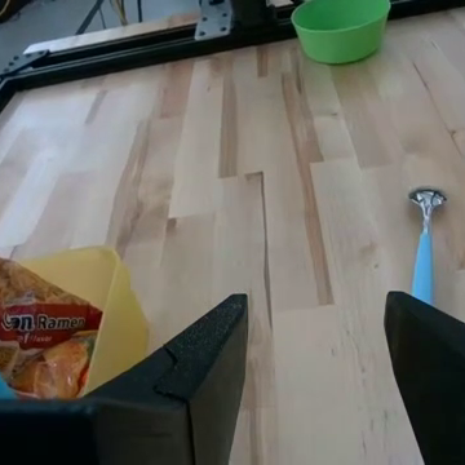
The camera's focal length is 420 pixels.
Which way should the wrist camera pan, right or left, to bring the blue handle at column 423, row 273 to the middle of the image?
right
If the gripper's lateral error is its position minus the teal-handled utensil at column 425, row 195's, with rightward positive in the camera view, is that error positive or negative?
negative
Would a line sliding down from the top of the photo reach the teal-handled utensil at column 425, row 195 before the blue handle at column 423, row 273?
yes
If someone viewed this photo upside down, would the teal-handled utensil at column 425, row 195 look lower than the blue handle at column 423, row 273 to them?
yes
